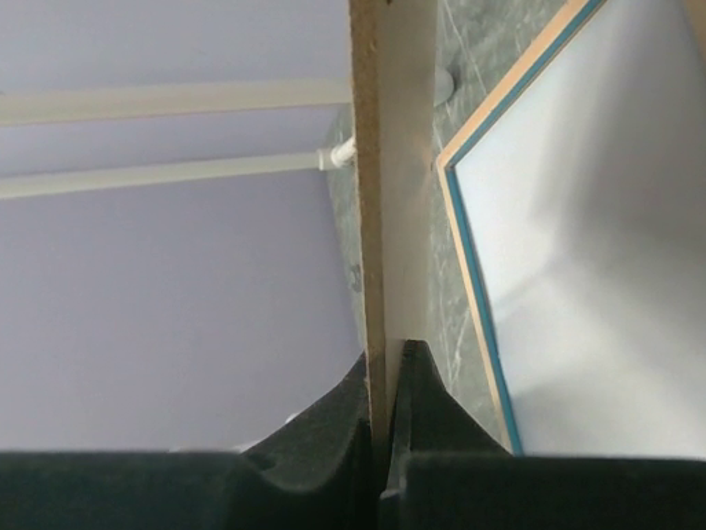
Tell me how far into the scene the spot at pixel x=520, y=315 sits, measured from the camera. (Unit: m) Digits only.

0.519

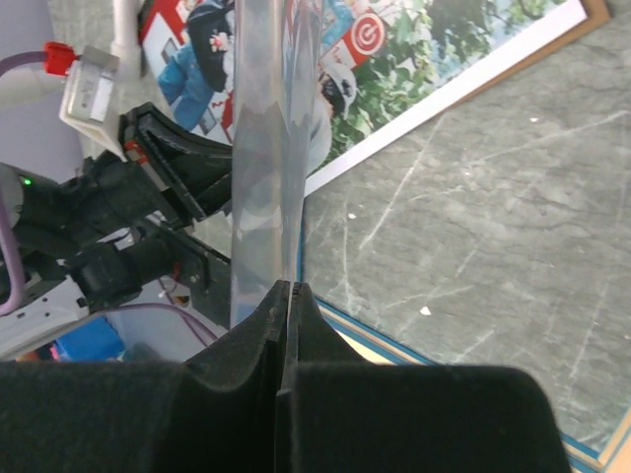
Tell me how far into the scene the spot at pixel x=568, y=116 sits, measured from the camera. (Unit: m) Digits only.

0.254

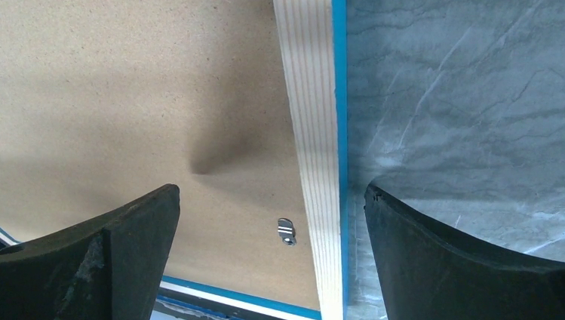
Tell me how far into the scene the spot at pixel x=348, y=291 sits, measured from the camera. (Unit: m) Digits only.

0.233

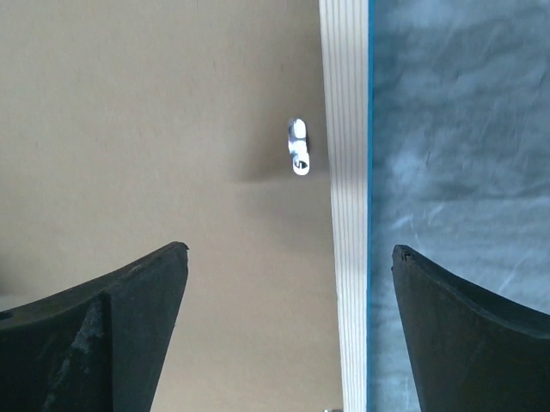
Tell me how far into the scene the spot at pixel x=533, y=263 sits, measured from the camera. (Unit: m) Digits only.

0.164

